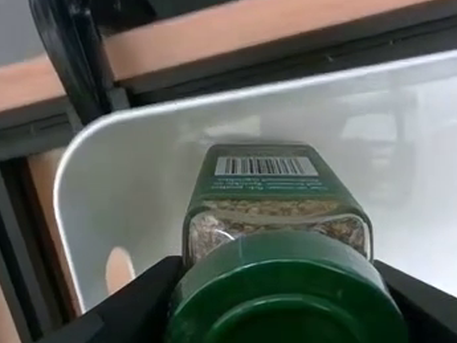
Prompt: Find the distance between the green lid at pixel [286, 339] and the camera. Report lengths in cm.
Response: About 7.1 centimetres

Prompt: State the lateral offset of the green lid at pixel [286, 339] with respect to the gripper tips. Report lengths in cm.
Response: 0.1 centimetres right

